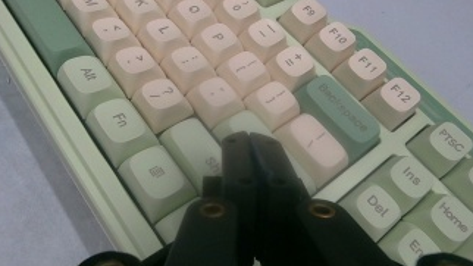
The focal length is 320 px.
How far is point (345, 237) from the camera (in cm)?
6.3
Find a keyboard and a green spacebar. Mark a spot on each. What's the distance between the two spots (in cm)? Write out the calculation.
Keyboard: at (159, 62), depth ~ 13.2 cm
Green spacebar: at (50, 31), depth ~ 12.5 cm
Offset across the image ~ 4.3 cm
Depth offset = 13.2 - 12.5 = 0.7 cm
Total distance = sqrt(offset across the image**2 + depth offset**2) = sqrt(4.3**2 + 0.7**2) = 4.4 cm
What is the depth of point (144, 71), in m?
0.122
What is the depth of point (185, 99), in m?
0.124
